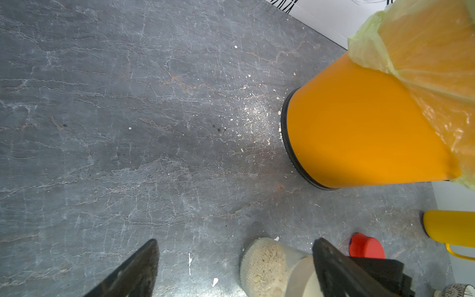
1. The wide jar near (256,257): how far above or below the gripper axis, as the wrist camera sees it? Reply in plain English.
The gripper's vertical error to the wide jar near (256,257), expressed in its own frame, is 139 millimetres down.
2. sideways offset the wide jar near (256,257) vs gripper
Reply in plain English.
The off-center distance of the wide jar near (256,257) from the gripper centerline is 29 millimetres to the right.
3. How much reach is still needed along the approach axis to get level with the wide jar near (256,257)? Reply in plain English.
Projected onto the approach axis, the distance from the fingertips to the wide jar near (256,257) comes to 80 millimetres.
